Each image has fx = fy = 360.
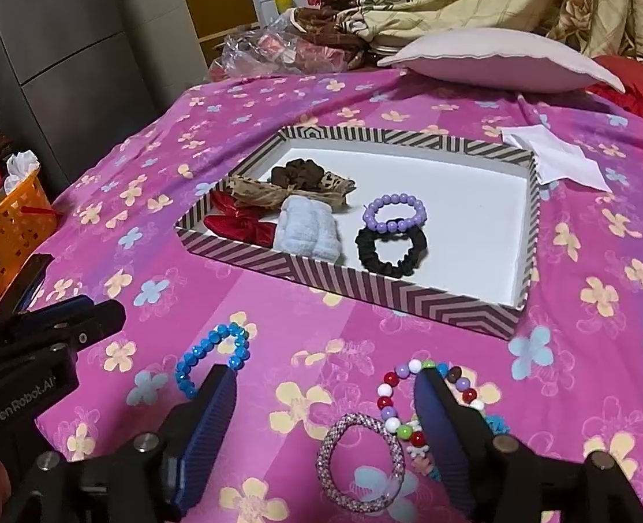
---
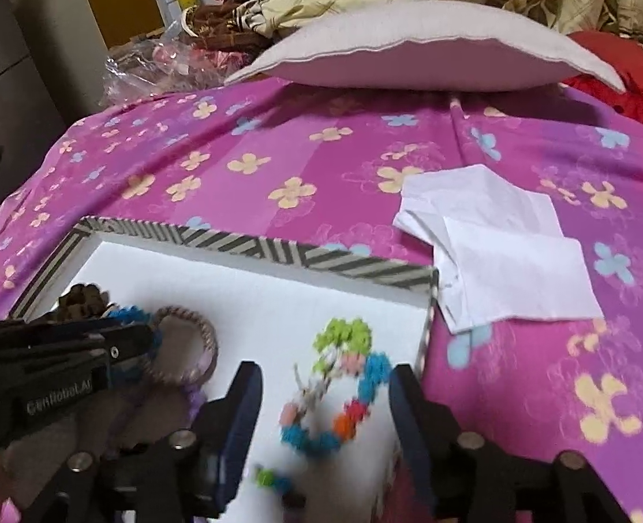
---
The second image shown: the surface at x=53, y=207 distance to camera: 0.436 metres
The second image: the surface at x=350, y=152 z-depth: 0.337 metres
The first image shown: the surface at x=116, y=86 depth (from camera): 1.186 metres
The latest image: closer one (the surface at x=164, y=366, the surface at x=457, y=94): the surface at x=164, y=366
